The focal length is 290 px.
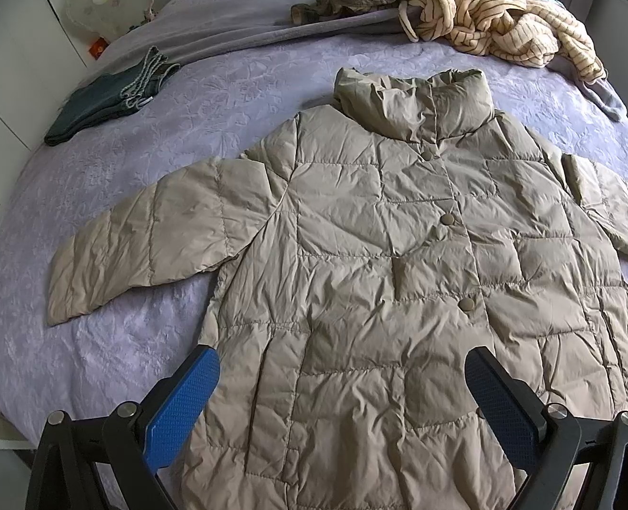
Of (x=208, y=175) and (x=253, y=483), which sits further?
(x=208, y=175)

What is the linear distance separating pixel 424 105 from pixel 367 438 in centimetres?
39.1

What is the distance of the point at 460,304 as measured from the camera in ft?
0.805

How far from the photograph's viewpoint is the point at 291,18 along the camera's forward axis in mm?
560

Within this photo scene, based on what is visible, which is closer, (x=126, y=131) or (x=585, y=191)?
(x=585, y=191)

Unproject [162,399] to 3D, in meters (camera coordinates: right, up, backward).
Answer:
(-0.049, -0.045, -0.075)

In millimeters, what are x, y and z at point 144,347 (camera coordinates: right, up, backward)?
(-204, -107, -293)

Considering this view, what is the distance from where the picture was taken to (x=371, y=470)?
0.183 metres

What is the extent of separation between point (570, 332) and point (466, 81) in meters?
0.343

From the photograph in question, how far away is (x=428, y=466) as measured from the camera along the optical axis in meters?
0.172

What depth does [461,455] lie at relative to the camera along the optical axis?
0.169m

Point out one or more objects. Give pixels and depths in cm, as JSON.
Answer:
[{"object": "bed", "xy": [114, 342], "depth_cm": 29.4}]

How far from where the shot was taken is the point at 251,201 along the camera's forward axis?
32.6 cm

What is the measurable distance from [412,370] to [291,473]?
0.139 meters

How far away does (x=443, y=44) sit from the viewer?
0.485 metres

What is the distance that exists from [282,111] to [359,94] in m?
0.136

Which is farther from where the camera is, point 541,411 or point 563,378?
point 563,378

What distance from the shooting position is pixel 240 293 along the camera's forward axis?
0.293 metres
